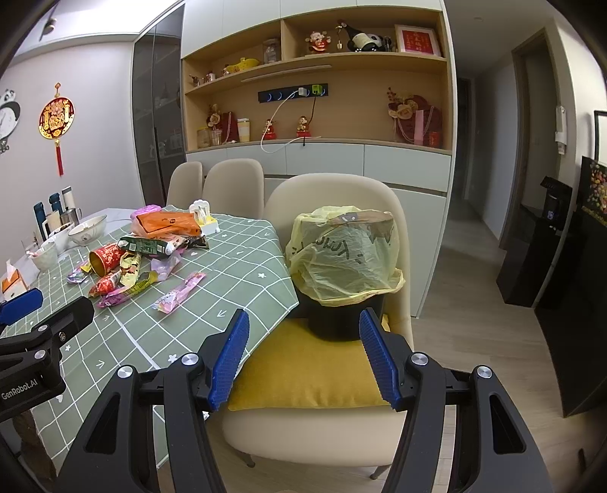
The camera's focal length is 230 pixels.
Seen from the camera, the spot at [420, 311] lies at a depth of 1.263 m.
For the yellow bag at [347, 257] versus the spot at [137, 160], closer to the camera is the yellow bag at [347, 257].
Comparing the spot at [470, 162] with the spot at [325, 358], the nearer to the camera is the spot at [325, 358].
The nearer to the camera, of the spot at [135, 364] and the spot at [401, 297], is the spot at [135, 364].
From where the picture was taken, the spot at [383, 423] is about 0.415 m away.
